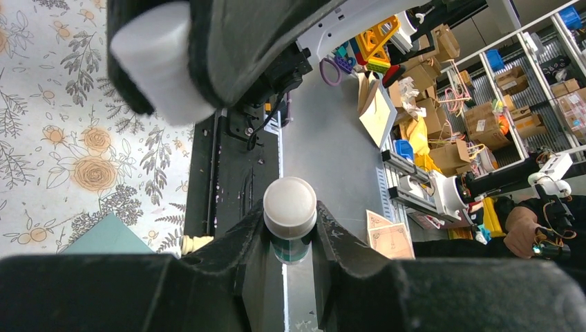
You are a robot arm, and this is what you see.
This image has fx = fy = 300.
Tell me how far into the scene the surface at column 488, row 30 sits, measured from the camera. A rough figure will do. approximately 385cm
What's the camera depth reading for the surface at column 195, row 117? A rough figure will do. approximately 7cm
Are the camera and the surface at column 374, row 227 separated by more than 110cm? nope
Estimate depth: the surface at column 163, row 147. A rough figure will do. approximately 39cm
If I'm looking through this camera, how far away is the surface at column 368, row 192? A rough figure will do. approximately 72cm
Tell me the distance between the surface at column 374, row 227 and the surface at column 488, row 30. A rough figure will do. approximately 442cm
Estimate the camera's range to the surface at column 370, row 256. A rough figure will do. approximately 8cm
